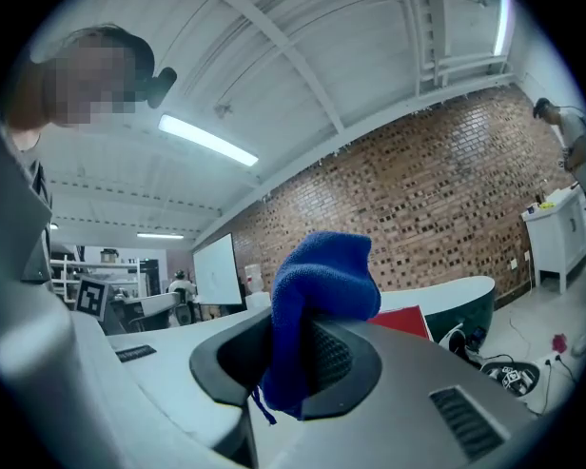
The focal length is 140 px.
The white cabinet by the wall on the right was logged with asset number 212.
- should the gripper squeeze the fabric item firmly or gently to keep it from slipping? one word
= Firmly
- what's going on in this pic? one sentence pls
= A gripper holds a blue cloth in a workshop-like room with a brick wall, a white ceiling and a few people around.
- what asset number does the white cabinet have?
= Asset number 212
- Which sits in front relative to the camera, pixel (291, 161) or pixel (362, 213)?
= pixel (362, 213)
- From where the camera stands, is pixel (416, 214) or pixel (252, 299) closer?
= pixel (416, 214)
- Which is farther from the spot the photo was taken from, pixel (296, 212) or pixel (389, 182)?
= pixel (296, 212)
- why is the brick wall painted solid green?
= It isn't green; the brick wall is mottled brown and tan.
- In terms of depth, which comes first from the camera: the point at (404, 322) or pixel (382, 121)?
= point at (404, 322)
